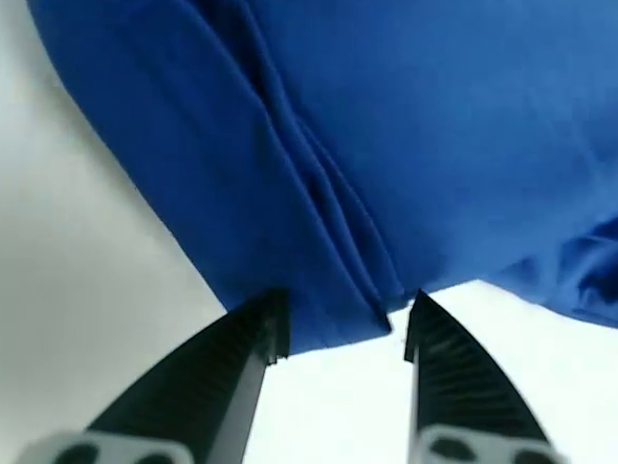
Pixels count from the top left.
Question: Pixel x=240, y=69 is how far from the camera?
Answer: Approx. 0.127m.

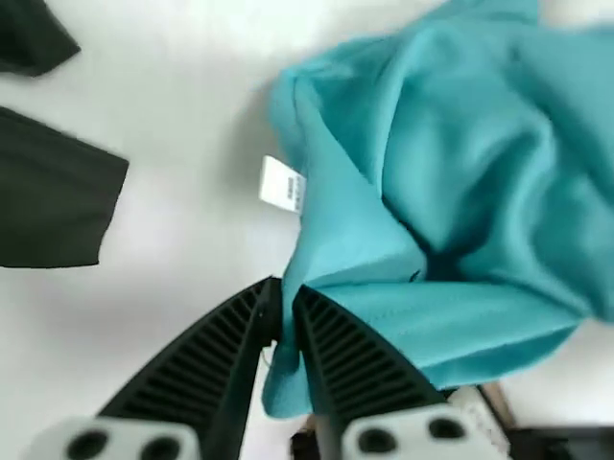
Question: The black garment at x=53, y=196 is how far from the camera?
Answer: Approx. 0.200m.

